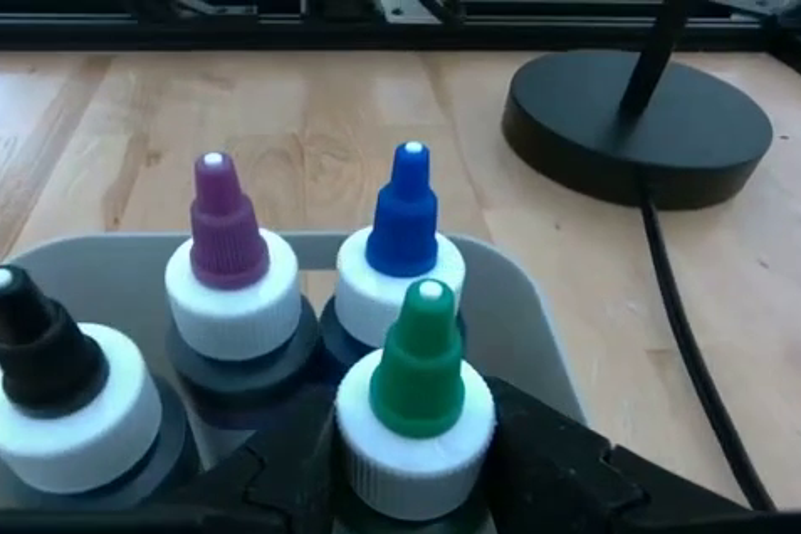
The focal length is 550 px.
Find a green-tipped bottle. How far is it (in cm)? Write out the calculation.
Location: (415, 427)
Edge pixels: (345, 440), (487, 444)
Size in the image = sqrt((487 - 345)^2 + (444 - 440)^2) = 142 px
Physical size: about 2.2 cm
Distance = focal length * physical size / size in the image = 550 * 2.2 / 142 = 8.5 cm
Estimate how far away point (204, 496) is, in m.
0.06
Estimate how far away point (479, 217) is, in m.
0.29
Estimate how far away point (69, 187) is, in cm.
29.3
